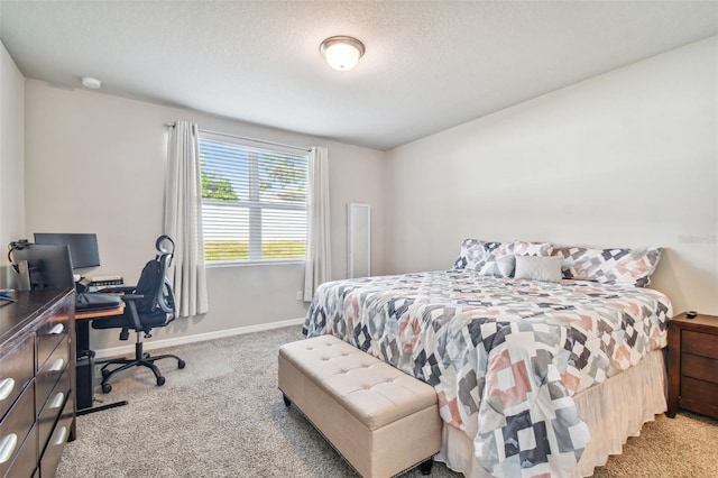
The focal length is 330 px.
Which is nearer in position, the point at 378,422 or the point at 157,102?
the point at 378,422

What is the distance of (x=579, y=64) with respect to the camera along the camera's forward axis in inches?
107

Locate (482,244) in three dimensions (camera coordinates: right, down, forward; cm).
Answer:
(137, 6, 363)

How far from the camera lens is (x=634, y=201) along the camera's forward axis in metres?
2.71

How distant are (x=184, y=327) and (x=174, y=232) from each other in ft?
3.45

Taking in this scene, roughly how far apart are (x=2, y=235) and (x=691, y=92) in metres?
5.20

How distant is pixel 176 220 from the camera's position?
3.48 metres

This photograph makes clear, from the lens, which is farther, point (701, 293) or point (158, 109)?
point (158, 109)

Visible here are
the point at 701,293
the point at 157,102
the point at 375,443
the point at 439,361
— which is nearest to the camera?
the point at 375,443

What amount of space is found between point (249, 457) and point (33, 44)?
3205mm

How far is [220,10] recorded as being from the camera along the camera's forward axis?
2.05 metres

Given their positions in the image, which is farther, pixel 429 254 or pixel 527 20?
pixel 429 254

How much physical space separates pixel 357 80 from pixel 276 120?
4.50ft

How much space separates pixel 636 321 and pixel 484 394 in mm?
1229

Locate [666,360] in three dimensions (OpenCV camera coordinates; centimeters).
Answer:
(210, 83, 224)

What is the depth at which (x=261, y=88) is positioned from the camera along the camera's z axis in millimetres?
3080

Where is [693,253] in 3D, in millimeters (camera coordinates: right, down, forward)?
(2460, 103, 2412)

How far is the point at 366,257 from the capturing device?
16.8ft

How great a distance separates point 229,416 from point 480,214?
127 inches

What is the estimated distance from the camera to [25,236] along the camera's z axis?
9.46ft

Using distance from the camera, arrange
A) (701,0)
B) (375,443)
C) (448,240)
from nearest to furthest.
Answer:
(375,443) < (701,0) < (448,240)

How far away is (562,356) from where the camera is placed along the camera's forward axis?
4.59ft

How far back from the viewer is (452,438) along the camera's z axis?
157 centimetres
